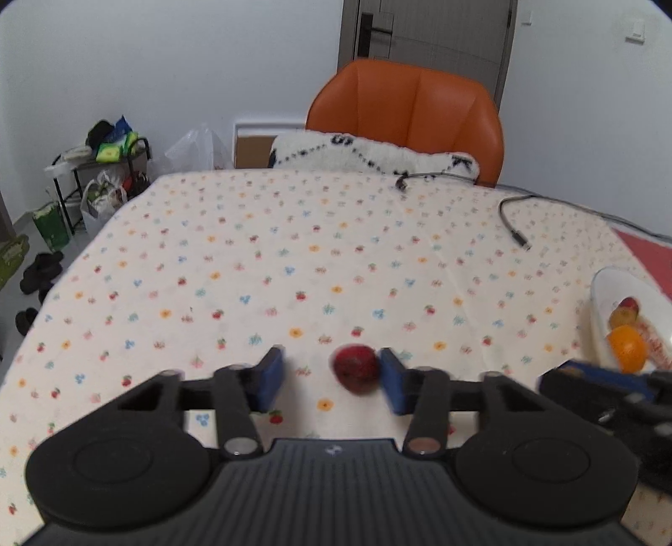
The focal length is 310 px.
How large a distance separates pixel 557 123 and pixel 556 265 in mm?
1131

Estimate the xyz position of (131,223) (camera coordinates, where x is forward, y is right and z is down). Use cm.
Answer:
(25.9, -20.0, -5.7)

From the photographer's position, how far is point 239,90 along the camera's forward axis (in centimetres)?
125.3

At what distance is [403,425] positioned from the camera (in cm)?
14.2

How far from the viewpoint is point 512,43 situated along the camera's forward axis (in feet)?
3.44

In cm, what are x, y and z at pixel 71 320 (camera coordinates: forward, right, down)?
(16.4, -18.8, 2.8)

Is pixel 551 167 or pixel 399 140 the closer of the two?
pixel 399 140

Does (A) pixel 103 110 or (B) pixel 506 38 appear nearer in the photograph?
(B) pixel 506 38

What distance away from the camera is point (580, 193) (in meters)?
0.85

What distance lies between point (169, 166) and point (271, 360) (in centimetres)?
142.3

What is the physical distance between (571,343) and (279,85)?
1514 millimetres

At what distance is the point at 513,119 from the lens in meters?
1.21

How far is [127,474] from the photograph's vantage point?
0.04 m

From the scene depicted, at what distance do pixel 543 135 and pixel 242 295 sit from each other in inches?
55.65

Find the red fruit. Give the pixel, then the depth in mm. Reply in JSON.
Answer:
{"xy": [356, 368], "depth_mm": 148}

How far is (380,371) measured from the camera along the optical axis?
14.6 centimetres

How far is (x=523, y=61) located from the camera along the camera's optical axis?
3.332 feet

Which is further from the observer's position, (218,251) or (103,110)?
(103,110)
